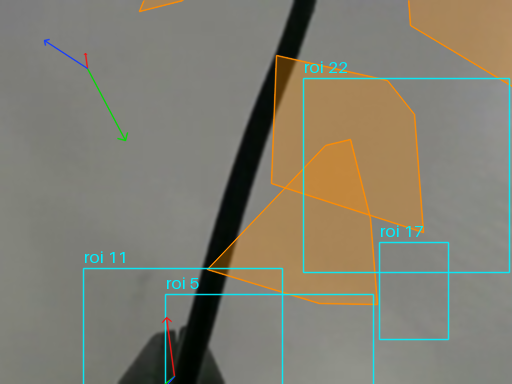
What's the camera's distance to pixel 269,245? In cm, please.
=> 23.7
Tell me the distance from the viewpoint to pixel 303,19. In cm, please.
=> 23.4
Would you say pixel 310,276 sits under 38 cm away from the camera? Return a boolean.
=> True
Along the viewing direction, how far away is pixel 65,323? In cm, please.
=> 25.4
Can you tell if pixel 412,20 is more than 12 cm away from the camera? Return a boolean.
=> True
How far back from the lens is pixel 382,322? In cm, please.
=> 22.9
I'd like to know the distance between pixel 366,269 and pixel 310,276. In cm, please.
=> 1.8
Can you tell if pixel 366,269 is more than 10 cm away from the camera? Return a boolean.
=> True
